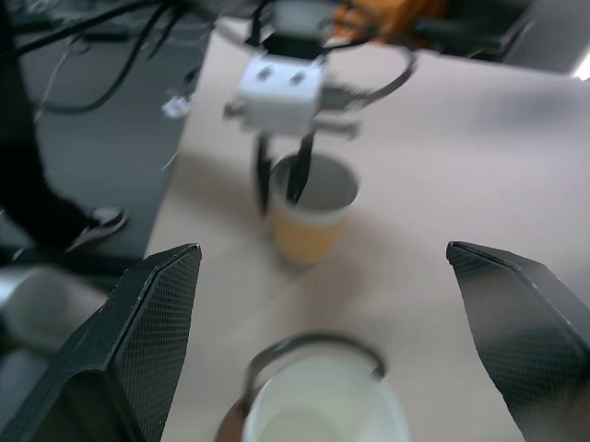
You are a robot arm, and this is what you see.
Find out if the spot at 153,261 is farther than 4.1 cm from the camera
Yes
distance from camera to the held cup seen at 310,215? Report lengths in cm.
It's 27.5 cm away.
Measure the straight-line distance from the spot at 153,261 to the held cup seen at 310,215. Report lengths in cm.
That's roughly 20.0 cm.
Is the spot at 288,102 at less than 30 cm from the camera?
Yes
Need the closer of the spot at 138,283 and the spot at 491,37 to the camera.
The spot at 138,283 is closest.
